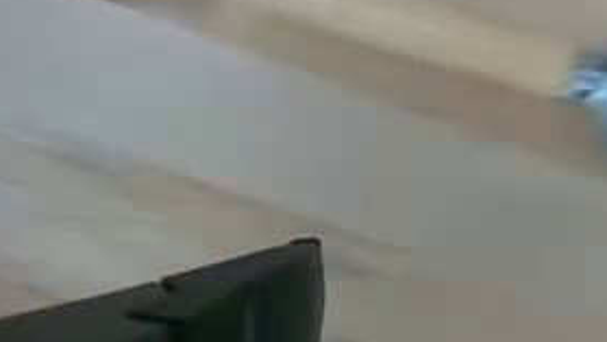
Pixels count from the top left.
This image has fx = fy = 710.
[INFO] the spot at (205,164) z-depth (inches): 9.0
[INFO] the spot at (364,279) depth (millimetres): 229
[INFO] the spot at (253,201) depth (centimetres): 23.0
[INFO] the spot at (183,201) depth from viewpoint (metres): 0.234
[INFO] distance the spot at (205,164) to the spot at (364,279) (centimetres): 6.2
